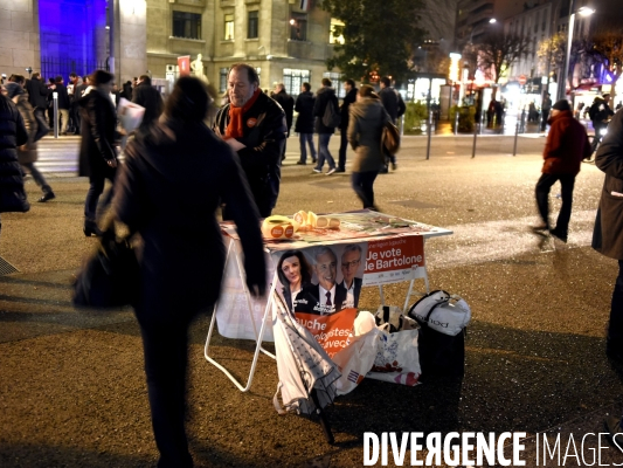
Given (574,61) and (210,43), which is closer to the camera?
(210,43)

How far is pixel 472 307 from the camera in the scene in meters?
5.96

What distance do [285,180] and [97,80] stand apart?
6386 millimetres

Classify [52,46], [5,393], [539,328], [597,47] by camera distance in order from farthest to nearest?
[597,47]
[52,46]
[539,328]
[5,393]

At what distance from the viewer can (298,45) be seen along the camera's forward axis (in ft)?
151

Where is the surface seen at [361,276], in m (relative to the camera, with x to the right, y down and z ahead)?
(0.34, 0.29, 4.53)

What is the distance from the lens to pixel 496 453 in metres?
3.59

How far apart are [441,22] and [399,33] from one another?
502 inches

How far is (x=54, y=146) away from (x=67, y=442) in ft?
54.8

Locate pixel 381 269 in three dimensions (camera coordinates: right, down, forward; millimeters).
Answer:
(490, 249, 4613)

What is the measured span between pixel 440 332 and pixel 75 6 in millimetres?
35974

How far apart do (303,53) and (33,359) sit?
144ft

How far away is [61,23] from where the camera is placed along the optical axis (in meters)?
35.0

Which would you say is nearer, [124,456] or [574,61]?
[124,456]

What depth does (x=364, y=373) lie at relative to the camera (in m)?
4.09

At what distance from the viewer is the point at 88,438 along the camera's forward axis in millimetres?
3562

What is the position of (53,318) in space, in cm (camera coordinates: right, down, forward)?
(-208, 68, 535)

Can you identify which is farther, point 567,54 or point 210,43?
point 210,43

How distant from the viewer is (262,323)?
443cm

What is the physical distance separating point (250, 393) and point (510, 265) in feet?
14.0

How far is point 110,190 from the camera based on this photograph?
3.03m

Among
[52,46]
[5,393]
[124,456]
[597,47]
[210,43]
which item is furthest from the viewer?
[597,47]

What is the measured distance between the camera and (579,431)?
381cm
